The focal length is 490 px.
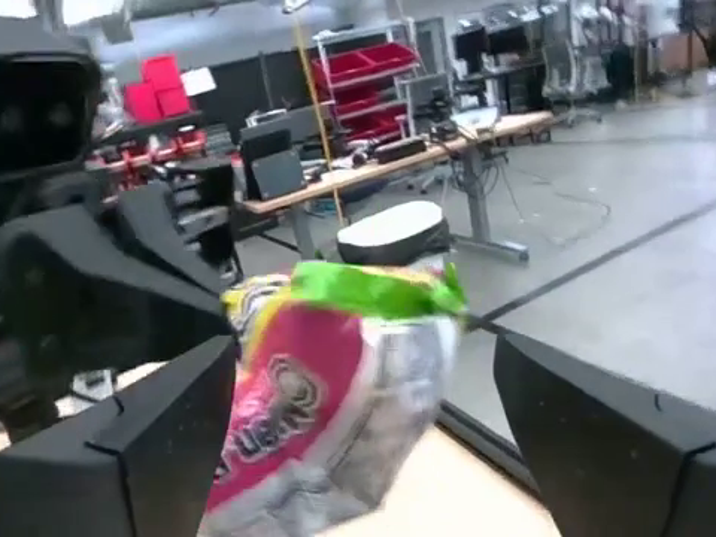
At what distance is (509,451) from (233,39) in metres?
5.295

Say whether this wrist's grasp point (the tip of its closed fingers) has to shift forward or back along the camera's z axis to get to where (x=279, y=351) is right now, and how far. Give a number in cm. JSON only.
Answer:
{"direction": "forward", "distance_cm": 2.0}

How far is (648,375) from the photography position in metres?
1.749

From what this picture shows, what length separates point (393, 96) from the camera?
474.6cm

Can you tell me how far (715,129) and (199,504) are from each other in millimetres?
5579

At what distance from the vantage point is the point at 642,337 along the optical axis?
6.413 feet

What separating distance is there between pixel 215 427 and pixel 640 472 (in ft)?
0.227

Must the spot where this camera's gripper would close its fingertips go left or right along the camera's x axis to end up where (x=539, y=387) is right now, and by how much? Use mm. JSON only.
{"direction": "right", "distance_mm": 32}

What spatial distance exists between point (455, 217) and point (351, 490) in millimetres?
3568

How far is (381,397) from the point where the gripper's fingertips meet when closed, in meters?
0.016

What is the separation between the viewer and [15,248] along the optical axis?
0.463 ft

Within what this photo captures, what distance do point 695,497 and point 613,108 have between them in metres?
6.784

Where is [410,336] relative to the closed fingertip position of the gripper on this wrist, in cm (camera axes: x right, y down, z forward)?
(1.1, -0.3, 1.0)

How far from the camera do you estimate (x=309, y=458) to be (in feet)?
0.414

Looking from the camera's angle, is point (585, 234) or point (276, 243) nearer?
point (585, 234)

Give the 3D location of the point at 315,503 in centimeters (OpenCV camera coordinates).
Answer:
(-1.2, 6.3, 12.9)

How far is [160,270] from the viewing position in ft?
0.550

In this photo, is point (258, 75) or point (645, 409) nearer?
point (645, 409)

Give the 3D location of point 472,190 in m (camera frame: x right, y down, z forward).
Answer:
(0.680, -0.472, 2.990)

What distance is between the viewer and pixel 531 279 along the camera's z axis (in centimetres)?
260.6

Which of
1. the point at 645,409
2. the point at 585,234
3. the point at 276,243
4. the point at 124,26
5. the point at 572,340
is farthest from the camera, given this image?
the point at 124,26

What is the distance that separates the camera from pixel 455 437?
0.451 metres

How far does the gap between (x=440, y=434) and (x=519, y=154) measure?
5254 millimetres

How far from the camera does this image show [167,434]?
0.069 meters

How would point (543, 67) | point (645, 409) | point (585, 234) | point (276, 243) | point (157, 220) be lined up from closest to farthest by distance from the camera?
point (645, 409) < point (157, 220) < point (585, 234) < point (276, 243) < point (543, 67)

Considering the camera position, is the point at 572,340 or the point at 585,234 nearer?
the point at 572,340

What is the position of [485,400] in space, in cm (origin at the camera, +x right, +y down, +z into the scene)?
(46.1, 48.2, 180.8)
